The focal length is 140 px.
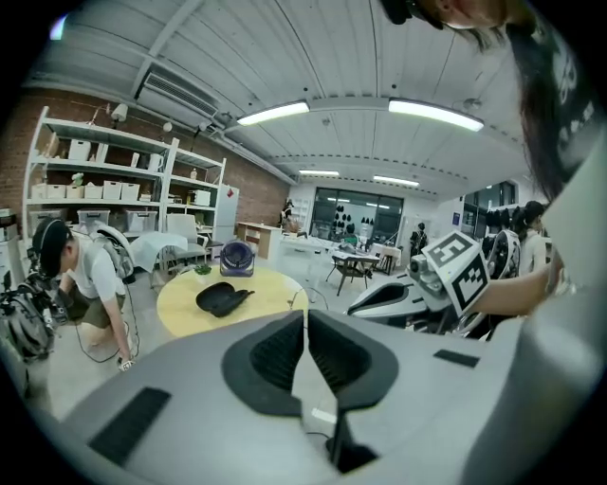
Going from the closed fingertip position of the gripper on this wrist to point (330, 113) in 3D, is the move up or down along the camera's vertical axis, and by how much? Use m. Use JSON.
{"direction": "up", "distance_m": 2.143}

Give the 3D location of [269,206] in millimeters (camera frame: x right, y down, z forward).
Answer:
(-1218, -1236, 4902)

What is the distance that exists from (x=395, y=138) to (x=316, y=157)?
210.3 centimetres

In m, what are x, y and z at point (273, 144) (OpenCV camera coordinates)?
(-0.792, -2.502, 3.247)

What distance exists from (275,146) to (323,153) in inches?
51.02

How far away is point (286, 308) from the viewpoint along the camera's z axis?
1.618 ft

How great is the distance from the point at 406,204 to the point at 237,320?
18.637 ft

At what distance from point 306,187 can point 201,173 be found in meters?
3.704

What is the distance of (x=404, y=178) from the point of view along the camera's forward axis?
353.5 cm

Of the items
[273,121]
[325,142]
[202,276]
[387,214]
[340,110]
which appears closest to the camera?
[202,276]

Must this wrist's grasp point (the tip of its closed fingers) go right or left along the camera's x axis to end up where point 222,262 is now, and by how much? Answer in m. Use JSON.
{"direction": "left", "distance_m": 0.391}

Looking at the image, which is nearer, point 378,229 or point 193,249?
point 193,249

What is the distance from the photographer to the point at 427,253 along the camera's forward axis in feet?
0.557

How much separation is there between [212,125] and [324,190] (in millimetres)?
4026

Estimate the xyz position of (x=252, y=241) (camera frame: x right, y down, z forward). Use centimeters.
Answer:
(-131.1, 0.7, 351.8)

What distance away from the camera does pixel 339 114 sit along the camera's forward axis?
183.4 centimetres

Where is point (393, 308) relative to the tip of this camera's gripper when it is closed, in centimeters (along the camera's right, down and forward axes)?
(10.6, 3.3, 4.6)

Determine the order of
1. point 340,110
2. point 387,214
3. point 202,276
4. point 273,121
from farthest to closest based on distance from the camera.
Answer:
1. point 387,214
2. point 273,121
3. point 340,110
4. point 202,276

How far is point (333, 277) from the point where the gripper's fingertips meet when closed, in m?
2.948

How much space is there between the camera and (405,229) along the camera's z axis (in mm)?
4262

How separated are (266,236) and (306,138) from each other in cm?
243.5

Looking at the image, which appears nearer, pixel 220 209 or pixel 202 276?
pixel 202 276

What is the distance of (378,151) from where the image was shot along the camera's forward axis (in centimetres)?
264.2

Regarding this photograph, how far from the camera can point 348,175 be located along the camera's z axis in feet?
15.217

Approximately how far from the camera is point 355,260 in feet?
6.212

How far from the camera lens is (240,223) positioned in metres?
3.579

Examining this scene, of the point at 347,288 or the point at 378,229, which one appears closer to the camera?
the point at 347,288
